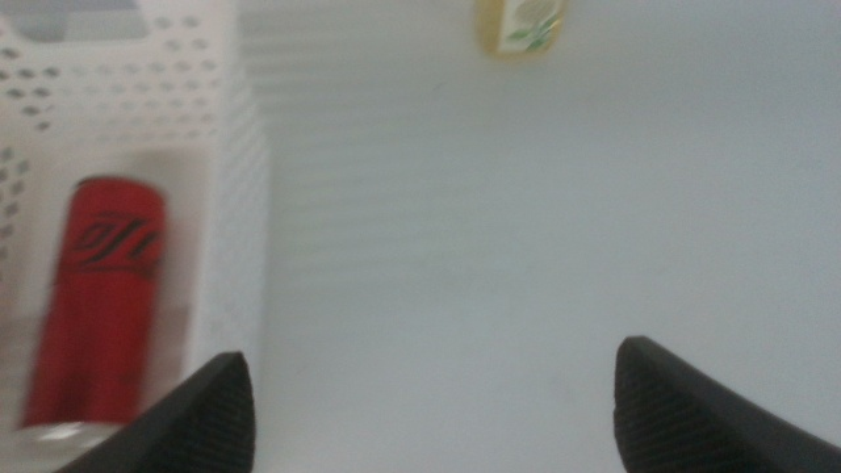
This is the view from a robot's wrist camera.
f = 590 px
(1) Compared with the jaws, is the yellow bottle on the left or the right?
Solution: It's right for the yellow bottle.
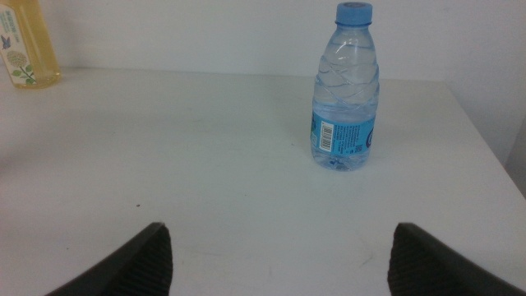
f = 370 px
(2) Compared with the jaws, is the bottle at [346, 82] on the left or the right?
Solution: It's right for the bottle at [346, 82].
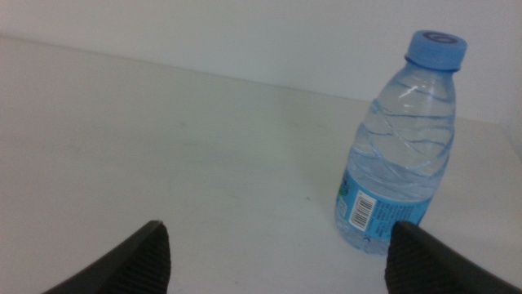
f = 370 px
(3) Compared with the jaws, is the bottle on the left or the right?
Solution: It's right for the bottle.
